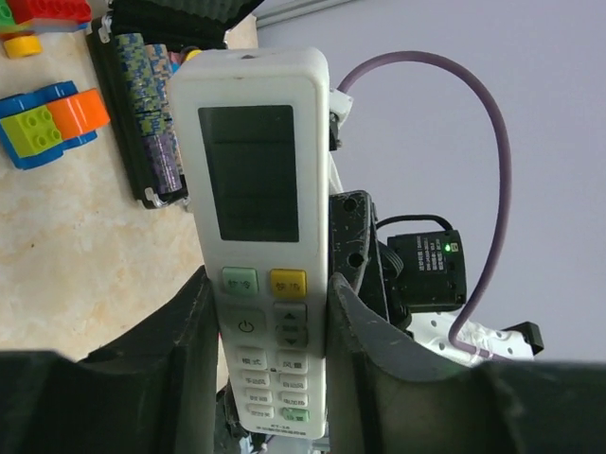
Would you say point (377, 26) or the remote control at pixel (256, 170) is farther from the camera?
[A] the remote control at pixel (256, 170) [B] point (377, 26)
[B] point (377, 26)
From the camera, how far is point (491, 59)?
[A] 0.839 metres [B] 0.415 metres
[A] 0.839 metres
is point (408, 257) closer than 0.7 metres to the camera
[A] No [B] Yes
[B] Yes
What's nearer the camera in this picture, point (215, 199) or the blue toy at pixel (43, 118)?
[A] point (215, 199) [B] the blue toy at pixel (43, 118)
[A] point (215, 199)
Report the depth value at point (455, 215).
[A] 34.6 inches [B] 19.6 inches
[A] 34.6 inches
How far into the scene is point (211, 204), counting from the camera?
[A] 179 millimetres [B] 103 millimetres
[B] 103 millimetres
